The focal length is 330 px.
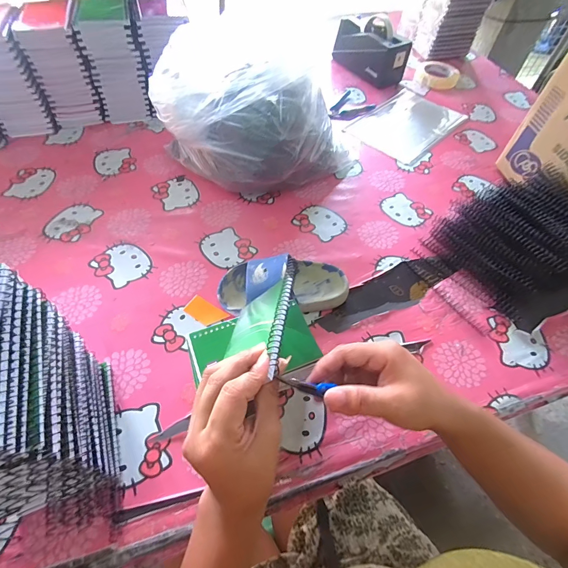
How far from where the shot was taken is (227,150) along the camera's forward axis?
0.505 metres

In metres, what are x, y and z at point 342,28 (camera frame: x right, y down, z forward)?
(0.151, -0.658, 0.859)

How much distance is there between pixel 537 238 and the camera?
468 millimetres

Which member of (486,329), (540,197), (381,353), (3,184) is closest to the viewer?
(381,353)

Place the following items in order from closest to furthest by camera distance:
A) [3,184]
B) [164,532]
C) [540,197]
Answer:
1. [164,532]
2. [540,197]
3. [3,184]

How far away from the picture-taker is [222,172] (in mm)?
546

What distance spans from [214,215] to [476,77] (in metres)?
0.857

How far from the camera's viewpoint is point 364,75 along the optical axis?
2.753 feet

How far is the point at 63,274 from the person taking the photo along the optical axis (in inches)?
18.97

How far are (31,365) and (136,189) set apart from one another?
1.397 feet

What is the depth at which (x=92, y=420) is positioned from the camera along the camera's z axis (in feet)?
1.069

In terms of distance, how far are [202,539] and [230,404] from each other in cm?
11.3

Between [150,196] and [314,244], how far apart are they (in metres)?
0.300

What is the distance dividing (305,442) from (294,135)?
0.435 m

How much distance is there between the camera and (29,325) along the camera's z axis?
25.2 centimetres

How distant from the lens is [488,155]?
685 millimetres

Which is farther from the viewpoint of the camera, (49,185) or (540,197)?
(49,185)

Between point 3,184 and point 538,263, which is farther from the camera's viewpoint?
point 3,184

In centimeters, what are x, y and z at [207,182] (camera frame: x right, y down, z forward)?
(-13.9, -18.6, 60.7)

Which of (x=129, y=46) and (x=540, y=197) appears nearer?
(x=540, y=197)

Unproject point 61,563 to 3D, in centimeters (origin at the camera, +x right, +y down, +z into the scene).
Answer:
(-20.2, 25.3, 30.3)

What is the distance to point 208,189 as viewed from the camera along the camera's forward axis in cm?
59.8

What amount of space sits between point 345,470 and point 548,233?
1.372 ft
